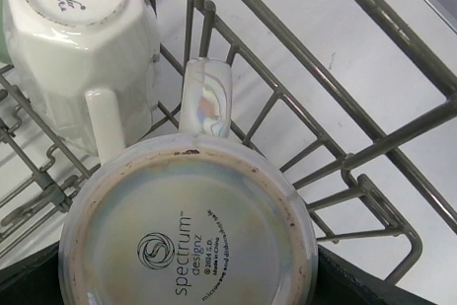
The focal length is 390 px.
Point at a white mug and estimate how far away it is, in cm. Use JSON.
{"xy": [79, 49], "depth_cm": 17.4}
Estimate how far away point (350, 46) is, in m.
0.36
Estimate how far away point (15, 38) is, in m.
0.18
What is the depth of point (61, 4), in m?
0.17
